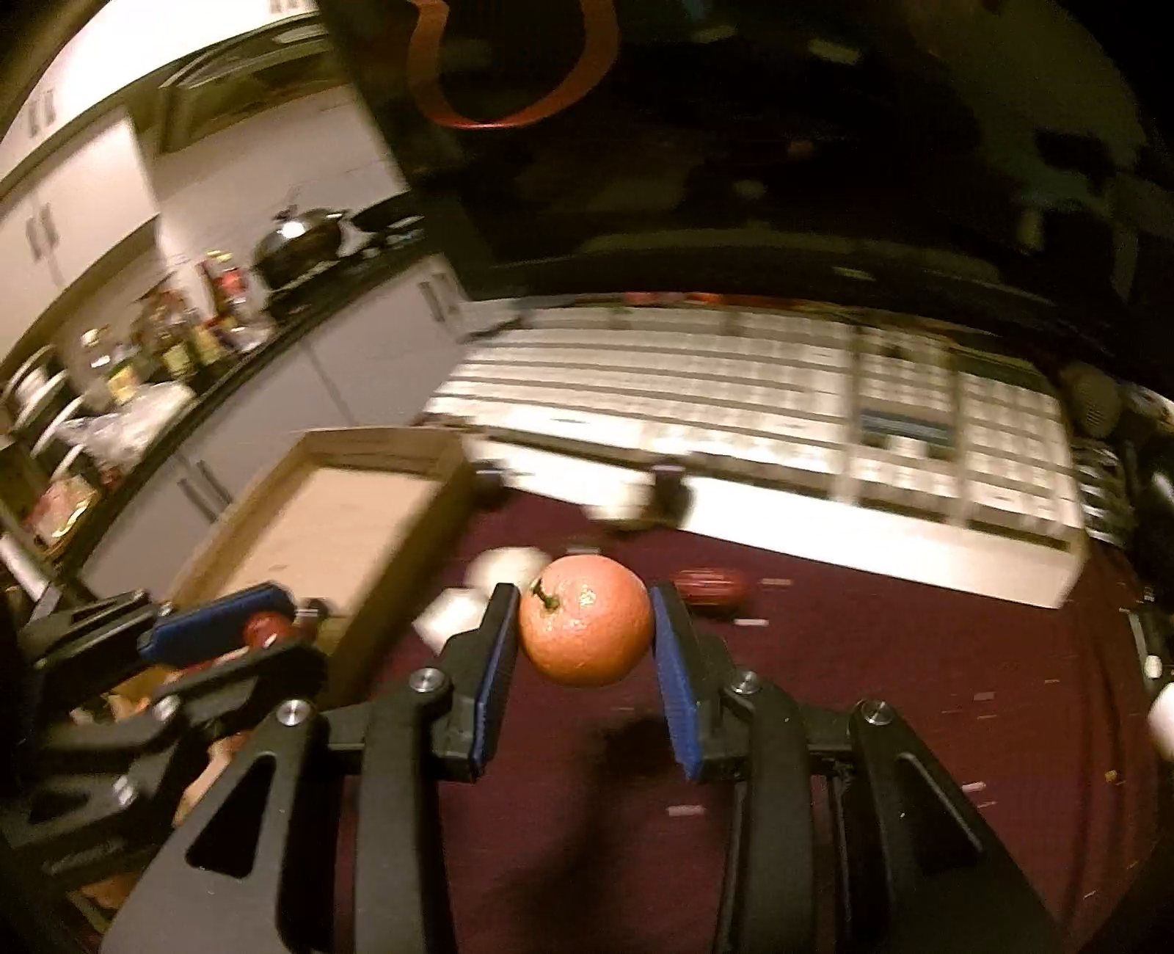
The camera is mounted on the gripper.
The physical width of the small orange at <585, 621> comes out to 3.3 cm.
The 3D distance between the dark red cloth at <569, 853> and the small orange at <585, 621> comes to 10.1 cm.
